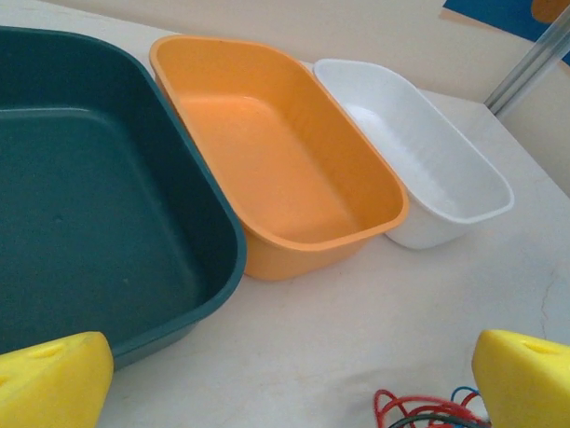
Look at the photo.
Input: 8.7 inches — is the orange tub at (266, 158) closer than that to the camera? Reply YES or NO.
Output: NO
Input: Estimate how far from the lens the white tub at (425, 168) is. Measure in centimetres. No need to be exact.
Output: About 46 centimetres.
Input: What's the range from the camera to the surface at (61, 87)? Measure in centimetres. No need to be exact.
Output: Close to 29 centimetres.
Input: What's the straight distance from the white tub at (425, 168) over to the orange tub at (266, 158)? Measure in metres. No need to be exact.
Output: My estimate is 0.22 metres.
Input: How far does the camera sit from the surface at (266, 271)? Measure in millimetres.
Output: About 258 millimetres from the camera.
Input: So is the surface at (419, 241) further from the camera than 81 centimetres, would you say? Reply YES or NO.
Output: NO
